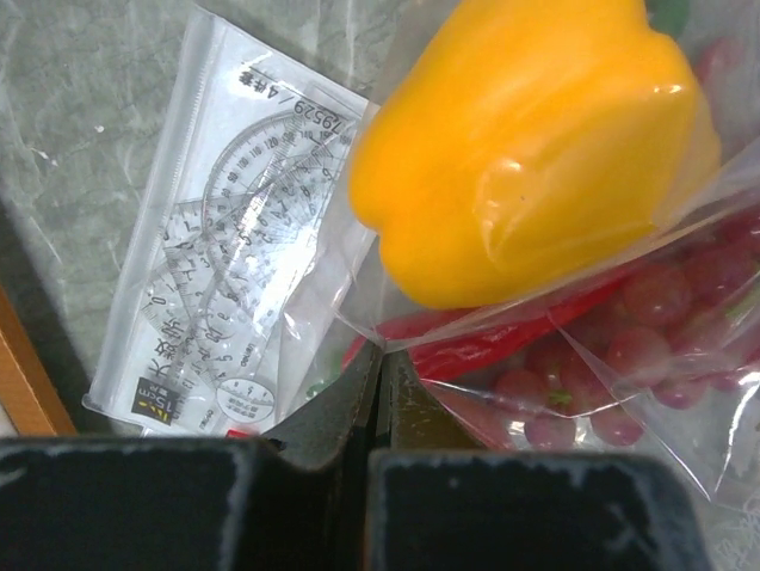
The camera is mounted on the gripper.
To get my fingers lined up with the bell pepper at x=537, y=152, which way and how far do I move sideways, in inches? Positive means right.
+1.2
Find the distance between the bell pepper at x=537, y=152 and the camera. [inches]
3.9
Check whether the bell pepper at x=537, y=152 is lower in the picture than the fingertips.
no
